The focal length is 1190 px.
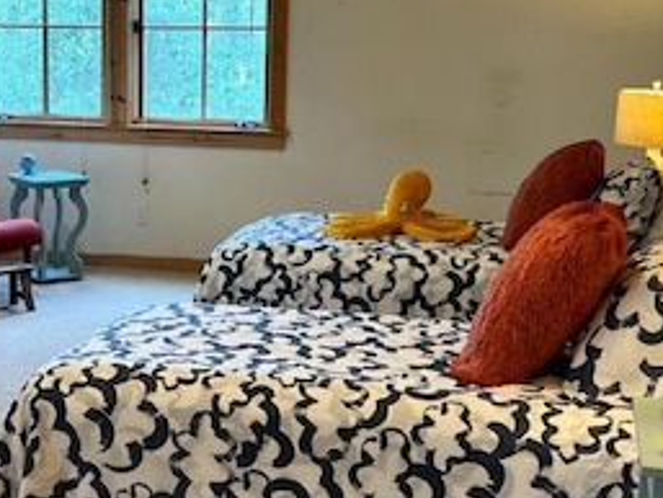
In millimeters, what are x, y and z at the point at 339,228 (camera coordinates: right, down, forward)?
(27, -89, 5207)

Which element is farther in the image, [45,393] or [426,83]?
[426,83]

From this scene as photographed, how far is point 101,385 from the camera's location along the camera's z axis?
2.84 meters

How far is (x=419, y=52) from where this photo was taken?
664 centimetres

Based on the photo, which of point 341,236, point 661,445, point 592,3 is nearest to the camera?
point 661,445

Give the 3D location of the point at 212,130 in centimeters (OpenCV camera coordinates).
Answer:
(-69, -69, 689)

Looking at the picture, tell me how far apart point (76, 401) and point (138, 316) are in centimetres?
62

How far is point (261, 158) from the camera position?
6.86 m

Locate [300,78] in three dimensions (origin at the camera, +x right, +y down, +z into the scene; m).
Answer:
(-0.18, -0.96, 6.76)

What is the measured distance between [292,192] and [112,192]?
3.63 ft

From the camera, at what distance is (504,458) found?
2.66m

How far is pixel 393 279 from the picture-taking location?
467 centimetres

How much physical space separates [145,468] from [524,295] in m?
1.00

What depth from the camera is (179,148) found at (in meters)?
6.96

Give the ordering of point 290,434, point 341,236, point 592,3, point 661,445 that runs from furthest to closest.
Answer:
point 592,3, point 341,236, point 290,434, point 661,445

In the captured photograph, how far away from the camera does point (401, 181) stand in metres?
5.32

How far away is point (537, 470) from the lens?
2.64 m

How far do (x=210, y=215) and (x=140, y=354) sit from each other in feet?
13.2

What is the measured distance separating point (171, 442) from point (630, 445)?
3.35ft

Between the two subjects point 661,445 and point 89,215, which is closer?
point 661,445

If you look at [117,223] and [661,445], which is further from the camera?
[117,223]

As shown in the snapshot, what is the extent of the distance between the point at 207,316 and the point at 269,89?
348cm

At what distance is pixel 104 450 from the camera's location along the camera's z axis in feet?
9.27
